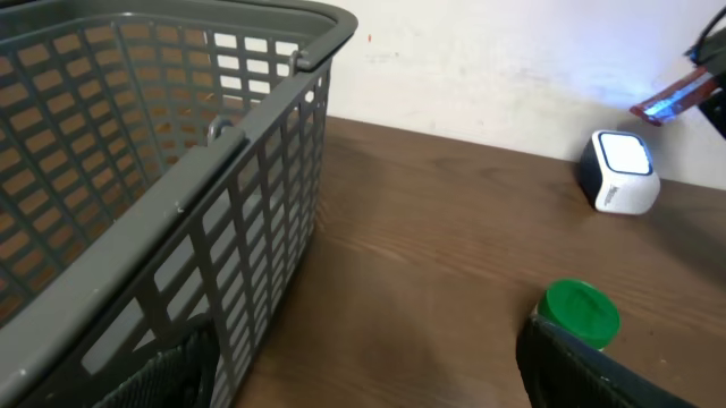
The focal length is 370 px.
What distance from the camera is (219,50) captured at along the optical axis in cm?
40.8

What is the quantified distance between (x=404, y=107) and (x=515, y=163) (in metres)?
0.237

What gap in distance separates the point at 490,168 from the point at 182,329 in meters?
0.636

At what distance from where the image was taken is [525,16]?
0.586 metres

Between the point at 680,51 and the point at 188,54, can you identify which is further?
the point at 680,51

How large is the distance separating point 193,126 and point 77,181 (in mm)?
142

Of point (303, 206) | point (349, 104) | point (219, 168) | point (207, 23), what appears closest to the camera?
point (219, 168)

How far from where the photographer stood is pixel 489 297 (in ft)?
1.448

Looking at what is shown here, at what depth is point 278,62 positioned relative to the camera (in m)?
0.398

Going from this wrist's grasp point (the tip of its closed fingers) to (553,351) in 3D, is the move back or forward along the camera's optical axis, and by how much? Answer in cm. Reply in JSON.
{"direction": "back", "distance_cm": 1.9}

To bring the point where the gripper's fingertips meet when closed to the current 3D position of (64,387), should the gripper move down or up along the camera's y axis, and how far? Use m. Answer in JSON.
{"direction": "down", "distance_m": 0.022}

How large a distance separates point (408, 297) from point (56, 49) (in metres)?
0.445

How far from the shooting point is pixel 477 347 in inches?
15.36

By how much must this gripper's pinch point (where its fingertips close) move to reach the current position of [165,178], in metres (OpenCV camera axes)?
(-0.074, -0.044, 0.041)

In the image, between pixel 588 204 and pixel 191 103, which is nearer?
pixel 191 103

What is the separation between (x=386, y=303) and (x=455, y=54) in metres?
0.460

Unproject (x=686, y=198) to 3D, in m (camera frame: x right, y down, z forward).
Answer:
(0.551, -0.010, 0.624)

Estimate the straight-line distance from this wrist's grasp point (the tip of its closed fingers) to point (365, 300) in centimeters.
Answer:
33.7

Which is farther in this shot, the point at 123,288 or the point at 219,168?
the point at 219,168

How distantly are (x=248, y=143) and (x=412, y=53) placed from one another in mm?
570

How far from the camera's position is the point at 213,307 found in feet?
0.700

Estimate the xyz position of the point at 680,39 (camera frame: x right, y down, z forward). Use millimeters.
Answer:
(473, -249, 547)

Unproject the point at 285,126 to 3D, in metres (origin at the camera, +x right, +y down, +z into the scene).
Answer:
(-0.055, -0.054, 0.252)

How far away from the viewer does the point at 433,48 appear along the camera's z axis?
0.651 meters

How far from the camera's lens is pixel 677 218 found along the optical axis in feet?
1.906

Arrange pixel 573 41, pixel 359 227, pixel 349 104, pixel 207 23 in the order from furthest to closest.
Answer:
pixel 349 104 → pixel 573 41 → pixel 359 227 → pixel 207 23

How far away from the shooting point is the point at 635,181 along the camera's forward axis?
1.767 ft
